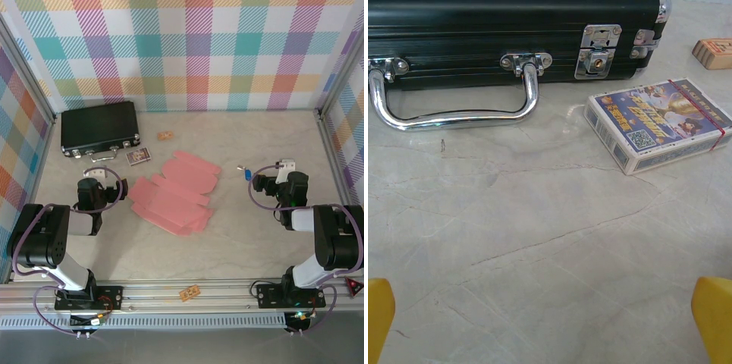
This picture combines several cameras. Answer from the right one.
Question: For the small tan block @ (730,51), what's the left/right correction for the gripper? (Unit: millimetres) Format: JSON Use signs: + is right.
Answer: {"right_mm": 173}

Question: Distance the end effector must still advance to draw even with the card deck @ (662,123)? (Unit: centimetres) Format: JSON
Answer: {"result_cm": 12.2}

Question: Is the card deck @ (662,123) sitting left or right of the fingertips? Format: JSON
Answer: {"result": "right"}

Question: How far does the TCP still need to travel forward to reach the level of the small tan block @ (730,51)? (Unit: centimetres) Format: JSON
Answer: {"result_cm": 22.4}

